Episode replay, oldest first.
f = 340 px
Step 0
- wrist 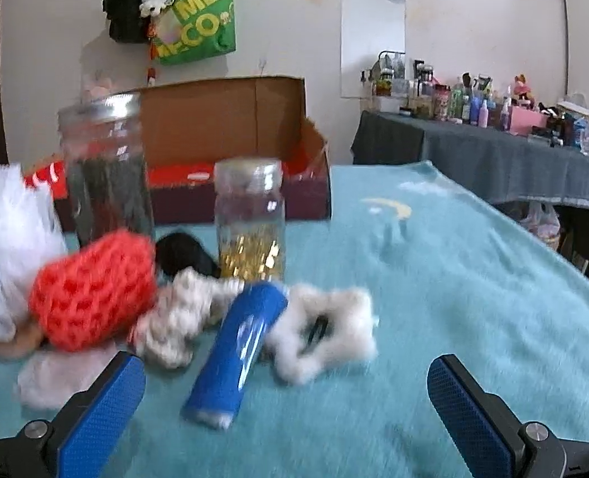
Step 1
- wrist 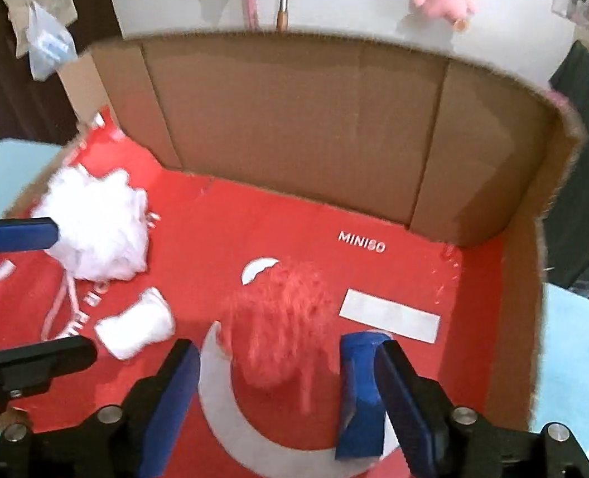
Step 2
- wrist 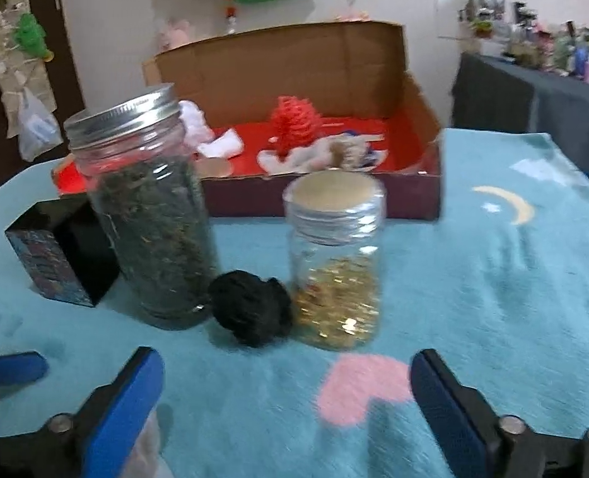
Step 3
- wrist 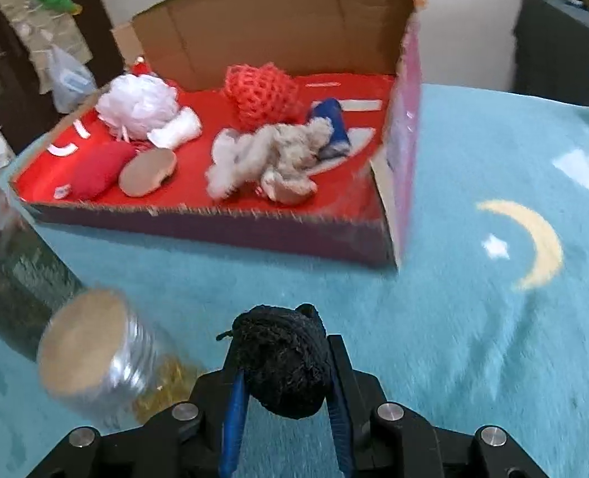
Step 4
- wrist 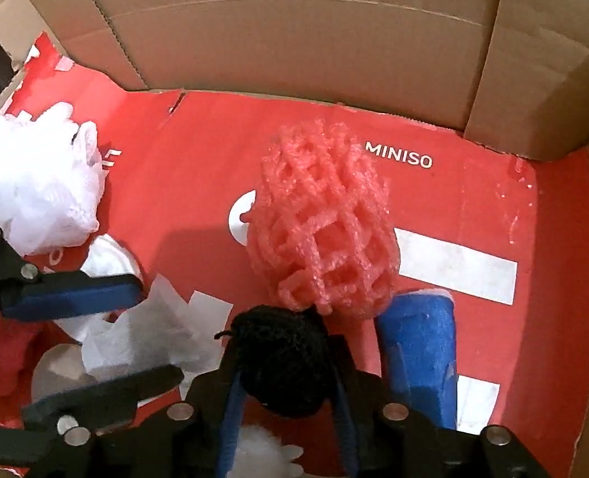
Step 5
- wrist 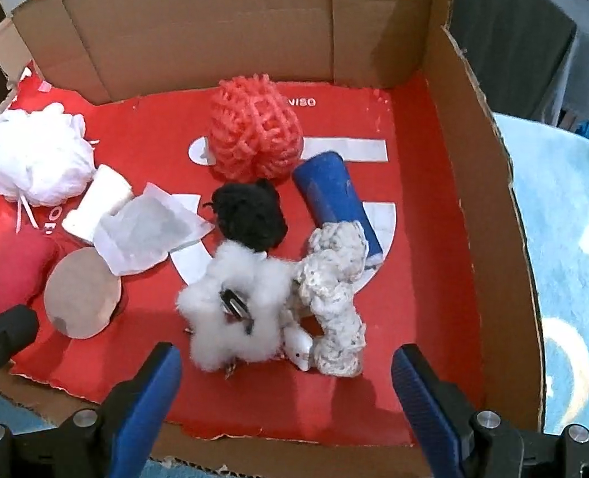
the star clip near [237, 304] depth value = 15.7cm
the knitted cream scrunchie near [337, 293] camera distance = 13.0cm
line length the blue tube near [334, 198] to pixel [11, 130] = 21.6cm
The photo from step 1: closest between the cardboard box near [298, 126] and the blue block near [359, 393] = The blue block
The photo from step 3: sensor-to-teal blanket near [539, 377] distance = 11.1cm
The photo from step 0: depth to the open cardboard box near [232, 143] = 53.4cm
